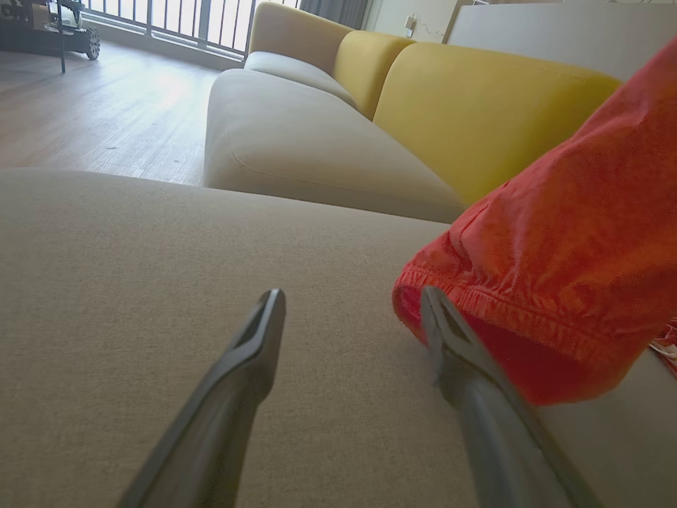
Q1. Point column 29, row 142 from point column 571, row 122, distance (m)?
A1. 1.518 m

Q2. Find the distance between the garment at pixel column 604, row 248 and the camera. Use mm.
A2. 161 mm

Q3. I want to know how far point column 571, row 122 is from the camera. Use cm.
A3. 67.2 cm

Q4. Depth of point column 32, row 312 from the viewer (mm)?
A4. 206 mm

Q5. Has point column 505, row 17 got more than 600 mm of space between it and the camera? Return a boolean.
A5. True

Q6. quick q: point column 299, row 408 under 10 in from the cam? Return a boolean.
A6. True

